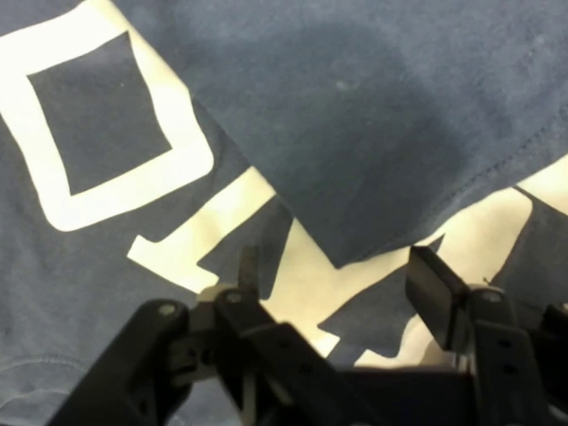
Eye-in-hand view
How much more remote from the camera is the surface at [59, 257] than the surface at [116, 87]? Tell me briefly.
The surface at [59, 257] is farther by 0.027 m.
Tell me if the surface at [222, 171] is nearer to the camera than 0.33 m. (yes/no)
Yes
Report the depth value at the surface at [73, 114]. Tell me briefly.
Roughly 0.164 m.
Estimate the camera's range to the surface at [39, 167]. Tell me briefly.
0.172 m.
